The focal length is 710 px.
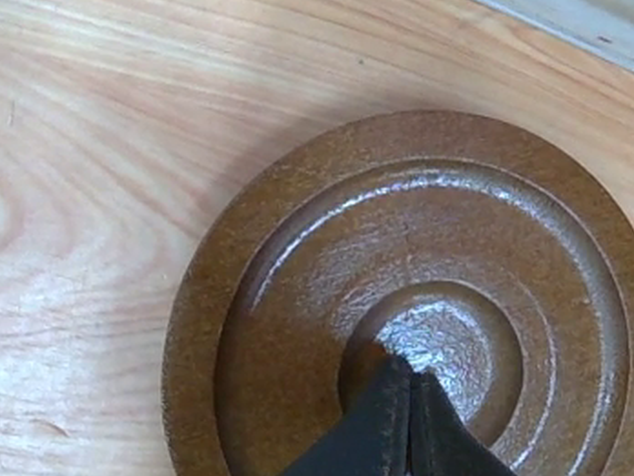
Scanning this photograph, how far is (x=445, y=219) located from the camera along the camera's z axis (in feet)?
0.470

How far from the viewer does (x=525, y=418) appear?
0.148m

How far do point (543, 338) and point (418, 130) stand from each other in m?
0.052

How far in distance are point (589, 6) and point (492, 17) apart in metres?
0.023

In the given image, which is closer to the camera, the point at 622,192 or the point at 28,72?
the point at 28,72

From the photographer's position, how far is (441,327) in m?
0.146

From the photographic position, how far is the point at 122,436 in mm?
144

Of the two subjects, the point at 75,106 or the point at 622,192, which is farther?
the point at 622,192

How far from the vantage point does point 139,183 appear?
144 millimetres

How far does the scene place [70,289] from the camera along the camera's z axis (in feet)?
0.466

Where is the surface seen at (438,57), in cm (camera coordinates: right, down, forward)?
(2.6, -3.9, 15.5)

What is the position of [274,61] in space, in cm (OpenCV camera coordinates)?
(-0.8, -3.5, 14.9)

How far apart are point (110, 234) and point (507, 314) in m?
0.081

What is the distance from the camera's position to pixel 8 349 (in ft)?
0.460

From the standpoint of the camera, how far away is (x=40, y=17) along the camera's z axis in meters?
0.141

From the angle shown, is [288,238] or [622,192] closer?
[288,238]

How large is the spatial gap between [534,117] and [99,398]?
0.110m

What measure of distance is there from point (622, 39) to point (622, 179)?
3.3 centimetres

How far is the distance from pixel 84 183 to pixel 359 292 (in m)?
0.056

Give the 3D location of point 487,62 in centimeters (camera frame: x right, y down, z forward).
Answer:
(3.8, -3.9, 15.7)

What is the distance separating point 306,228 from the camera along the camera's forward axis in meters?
0.140
